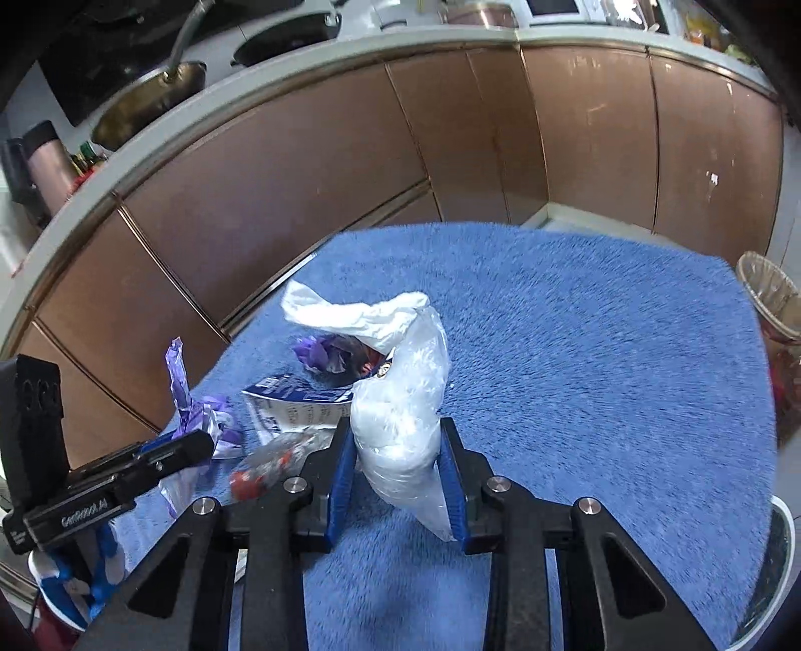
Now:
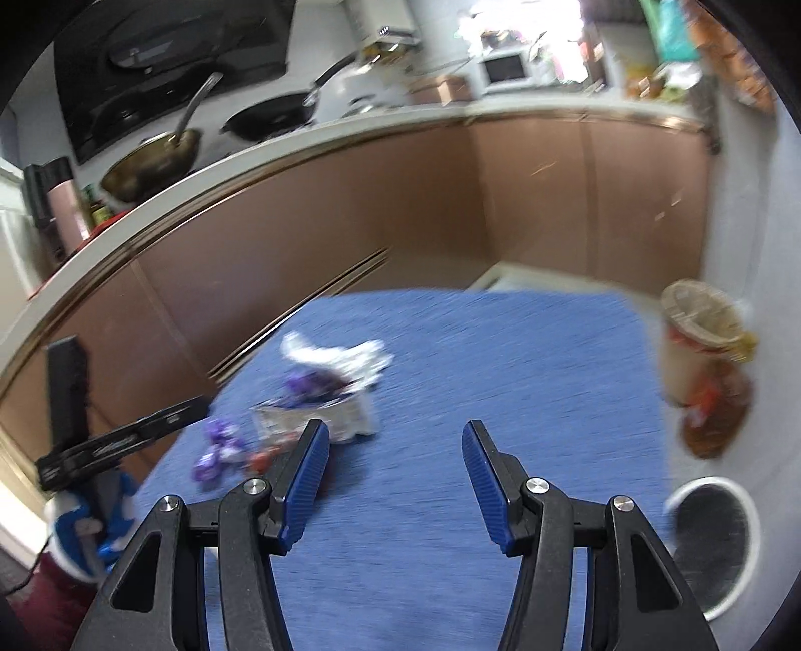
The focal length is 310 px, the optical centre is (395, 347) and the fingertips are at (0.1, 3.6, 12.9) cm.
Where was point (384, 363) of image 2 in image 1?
[430, 327]
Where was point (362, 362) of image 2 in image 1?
[399, 326]
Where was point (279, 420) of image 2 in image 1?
[275, 412]
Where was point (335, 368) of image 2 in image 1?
[363, 333]
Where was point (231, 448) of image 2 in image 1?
[222, 443]
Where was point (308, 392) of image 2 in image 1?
[323, 366]
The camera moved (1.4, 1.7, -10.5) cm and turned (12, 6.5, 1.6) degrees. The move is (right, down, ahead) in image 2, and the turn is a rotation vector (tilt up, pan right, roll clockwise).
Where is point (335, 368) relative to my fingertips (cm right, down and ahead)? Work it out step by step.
Same point in image 1: (363, 333)
Lens distortion: small
Without the rotation = (363, 333) rotated by (-12, -6.5, -1.6) degrees = (327, 400)
Parallax in y = 400 - 368 = 32 px
Pixels from centre = 400 - 347 = 53 px
Depth = (focal length × move down - pixels from centre × move ahead) / parallax = (310 × 1.7 - 53 × (-10.5)) / 32 = (527 - (-556.5)) / 32 = 1083.5 / 32 = 33.9 cm
Right of the camera ≈ -6.7 cm
Down from the camera ≈ 2.3 cm
Offset = (right, down, depth) - fingertips = (-6.7, 2.3, 33.9) - (0.1, 3.6, 12.9) = (-6.8, -1.3, 21.0) cm
Would closing now pinch that exact spot? no
